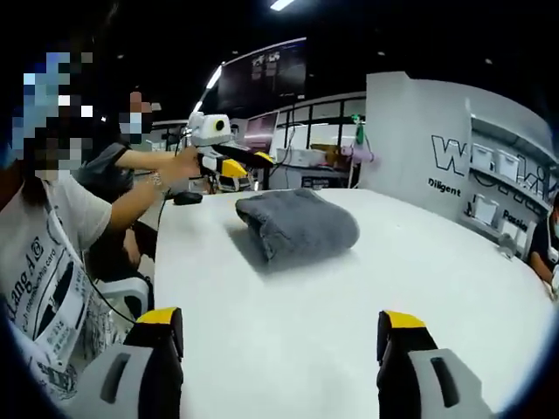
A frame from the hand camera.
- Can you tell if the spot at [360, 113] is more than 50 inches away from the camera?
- yes
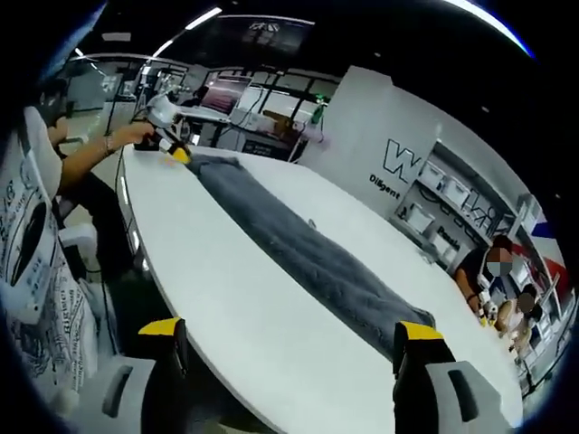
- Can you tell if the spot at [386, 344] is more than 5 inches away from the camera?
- yes
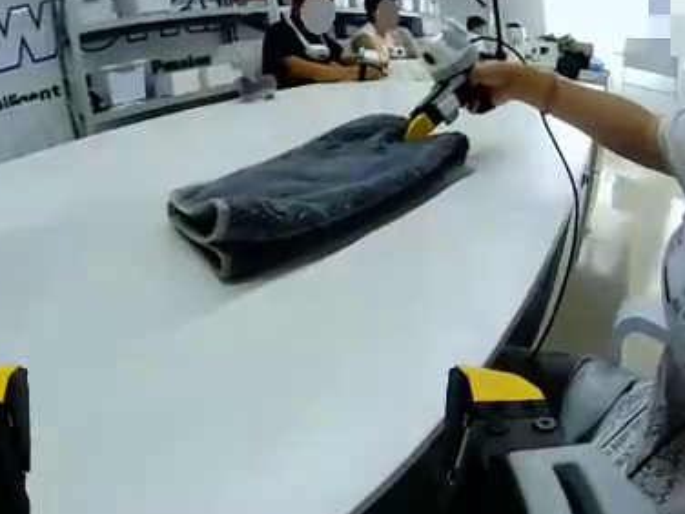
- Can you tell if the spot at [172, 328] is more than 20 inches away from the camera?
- no
